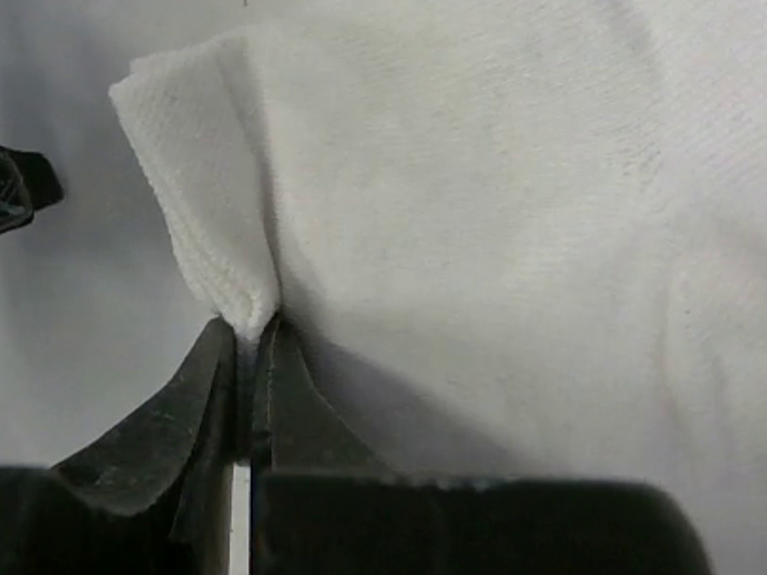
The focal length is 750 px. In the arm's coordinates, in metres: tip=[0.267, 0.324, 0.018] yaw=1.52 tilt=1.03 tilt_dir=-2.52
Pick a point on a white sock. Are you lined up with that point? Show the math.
White sock: at (513, 154)
Going straight down, the gripper lands at: (281, 330)
Offset right in the image ≈ 0.050 m
Offset up in the image ≈ 0.037 m
Image right, in the arm's axes = (cos(yaw), sin(yaw)) = (cos(1.52), sin(1.52)) = (0.051, 0.999)
Image up, in the arm's axes = (-sin(yaw), cos(yaw)) = (-0.999, 0.051)
Move = offset right × image right + offset up × image up = 0.050 × (0.051, 0.999) + 0.037 × (-0.999, 0.051) = (-0.034, 0.052) m
Goal = tip + move = (0.267, 0.324) + (-0.034, 0.052) = (0.233, 0.376) m
Distance to move = √((-0.034)² + 0.052²) = 0.062 m
Lined up (within 0.02 m)? 0.062 ≥ 0.02, so no
